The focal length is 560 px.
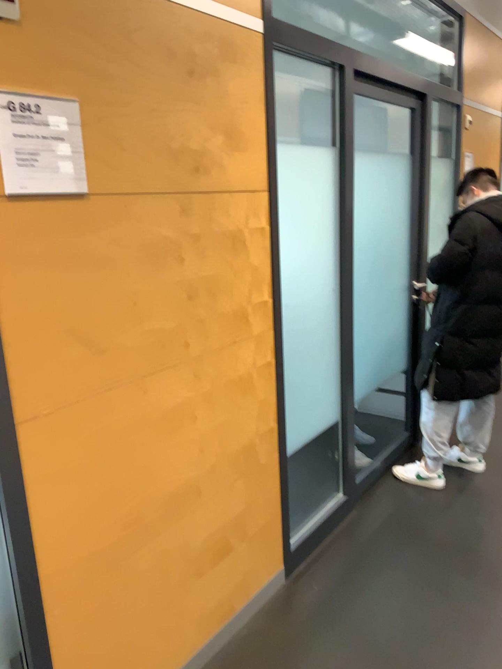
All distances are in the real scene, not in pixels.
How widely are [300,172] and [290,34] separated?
49cm

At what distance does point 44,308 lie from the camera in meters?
1.29

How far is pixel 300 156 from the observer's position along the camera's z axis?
2.17 m

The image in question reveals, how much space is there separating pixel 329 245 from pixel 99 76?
1376mm

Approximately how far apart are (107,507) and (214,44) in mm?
1389

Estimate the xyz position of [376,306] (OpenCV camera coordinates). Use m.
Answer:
(0.71, -0.12, 3.12)

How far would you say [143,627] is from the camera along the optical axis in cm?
167

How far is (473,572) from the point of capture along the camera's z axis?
228 centimetres

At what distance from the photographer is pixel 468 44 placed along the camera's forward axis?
4066mm

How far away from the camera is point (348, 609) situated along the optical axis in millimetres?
2107

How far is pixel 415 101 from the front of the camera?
9.66 ft

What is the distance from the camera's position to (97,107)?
1.35 metres

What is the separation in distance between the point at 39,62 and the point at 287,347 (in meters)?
1.34

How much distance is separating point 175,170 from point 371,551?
1.83 metres

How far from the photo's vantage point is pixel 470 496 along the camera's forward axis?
2863mm

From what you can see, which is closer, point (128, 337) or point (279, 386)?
point (128, 337)

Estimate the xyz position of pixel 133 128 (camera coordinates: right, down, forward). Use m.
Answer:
(-0.31, -0.52, 1.46)

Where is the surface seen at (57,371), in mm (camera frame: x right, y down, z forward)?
(-462, 106, 1336)

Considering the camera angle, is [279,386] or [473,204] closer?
[279,386]

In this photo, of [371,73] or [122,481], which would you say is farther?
[371,73]

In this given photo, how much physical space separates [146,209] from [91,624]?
1.14 metres

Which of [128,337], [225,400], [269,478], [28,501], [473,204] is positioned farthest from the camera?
[473,204]

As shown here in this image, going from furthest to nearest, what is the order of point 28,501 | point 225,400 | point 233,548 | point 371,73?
point 371,73
point 233,548
point 225,400
point 28,501
